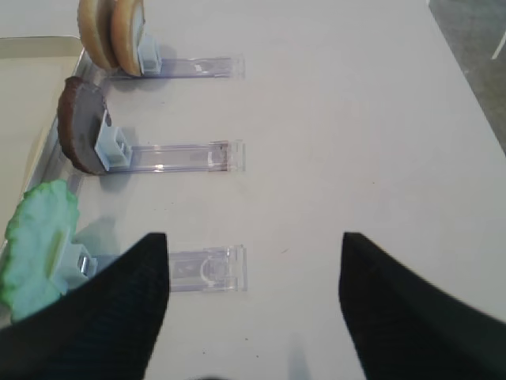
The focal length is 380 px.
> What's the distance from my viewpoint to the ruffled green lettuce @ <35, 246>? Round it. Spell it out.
Twenty-six centimetres
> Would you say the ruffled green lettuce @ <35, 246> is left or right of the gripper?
Left
